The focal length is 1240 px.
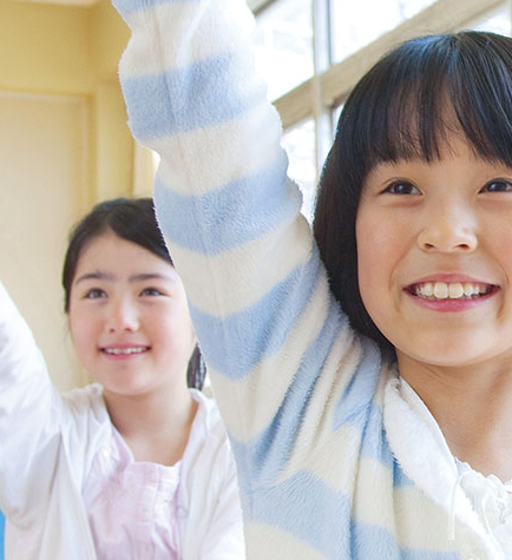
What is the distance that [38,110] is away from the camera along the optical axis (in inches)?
274

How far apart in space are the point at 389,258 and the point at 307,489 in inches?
6.9

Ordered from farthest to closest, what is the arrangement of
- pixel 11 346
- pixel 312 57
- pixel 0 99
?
pixel 0 99, pixel 312 57, pixel 11 346

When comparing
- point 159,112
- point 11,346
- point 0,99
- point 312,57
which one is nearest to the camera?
point 159,112

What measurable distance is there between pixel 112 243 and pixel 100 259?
32 millimetres

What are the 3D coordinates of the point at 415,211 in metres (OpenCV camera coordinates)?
(0.12, -0.05, 0.91)

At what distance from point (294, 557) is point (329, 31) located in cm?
448

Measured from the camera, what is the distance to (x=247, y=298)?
88 cm

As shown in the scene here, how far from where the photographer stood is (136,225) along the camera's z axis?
5.71 feet

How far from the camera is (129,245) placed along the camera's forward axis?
5.71 ft

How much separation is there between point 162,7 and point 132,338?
883mm

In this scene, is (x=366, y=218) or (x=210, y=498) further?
(x=210, y=498)

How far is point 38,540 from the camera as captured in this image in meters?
1.60

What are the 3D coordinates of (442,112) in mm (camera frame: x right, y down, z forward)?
(139, -125, 920)

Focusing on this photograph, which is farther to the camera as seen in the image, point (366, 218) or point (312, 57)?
point (312, 57)

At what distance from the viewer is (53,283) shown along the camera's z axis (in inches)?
269

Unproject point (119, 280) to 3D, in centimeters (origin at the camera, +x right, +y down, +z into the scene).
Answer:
(-19, 0, 175)

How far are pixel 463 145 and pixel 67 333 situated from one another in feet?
3.94

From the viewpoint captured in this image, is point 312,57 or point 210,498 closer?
point 210,498

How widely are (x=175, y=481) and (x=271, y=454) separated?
76 centimetres

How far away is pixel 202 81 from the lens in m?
0.87

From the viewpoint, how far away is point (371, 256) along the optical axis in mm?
911

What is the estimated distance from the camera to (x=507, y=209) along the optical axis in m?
0.91
